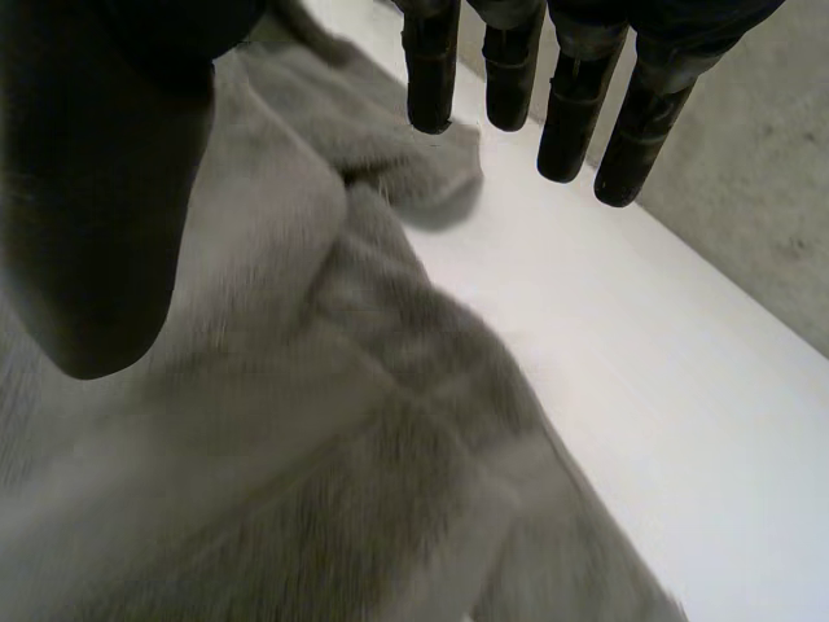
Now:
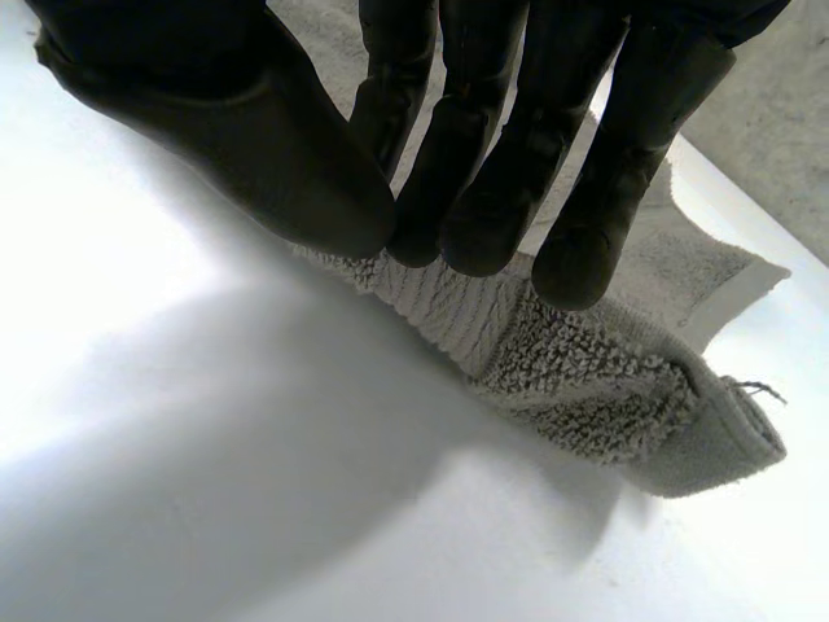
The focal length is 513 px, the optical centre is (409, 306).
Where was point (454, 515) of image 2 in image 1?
out of view
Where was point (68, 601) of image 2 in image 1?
out of view
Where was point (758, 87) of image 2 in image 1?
[717, 171]
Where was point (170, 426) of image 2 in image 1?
out of view
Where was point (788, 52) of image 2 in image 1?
[739, 140]
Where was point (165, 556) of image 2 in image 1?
out of view
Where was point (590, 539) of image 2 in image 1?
out of view
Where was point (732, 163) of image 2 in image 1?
[701, 241]
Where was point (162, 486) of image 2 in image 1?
out of view
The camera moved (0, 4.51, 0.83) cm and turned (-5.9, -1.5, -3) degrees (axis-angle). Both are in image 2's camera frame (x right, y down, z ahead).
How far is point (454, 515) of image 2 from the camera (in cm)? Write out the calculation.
Match in image 1: out of view, so can't triangulate
Estimated depth ≈ 15.0 cm
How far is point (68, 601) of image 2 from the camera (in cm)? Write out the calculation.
Match in image 1: out of view, so can't triangulate
Estimated depth ≈ 10.5 cm
